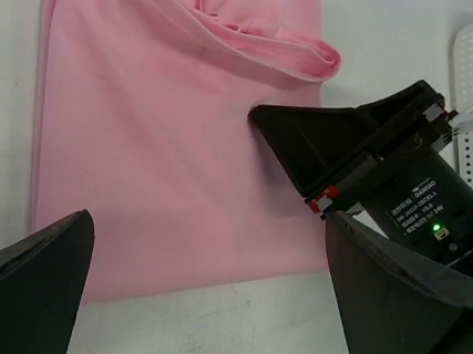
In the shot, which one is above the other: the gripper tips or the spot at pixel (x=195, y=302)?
the gripper tips
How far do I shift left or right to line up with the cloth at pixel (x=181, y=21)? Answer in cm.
left 2.5 centimeters
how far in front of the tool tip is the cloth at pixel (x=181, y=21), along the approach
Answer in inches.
6.5 inches
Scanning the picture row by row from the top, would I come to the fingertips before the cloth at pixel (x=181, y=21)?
no
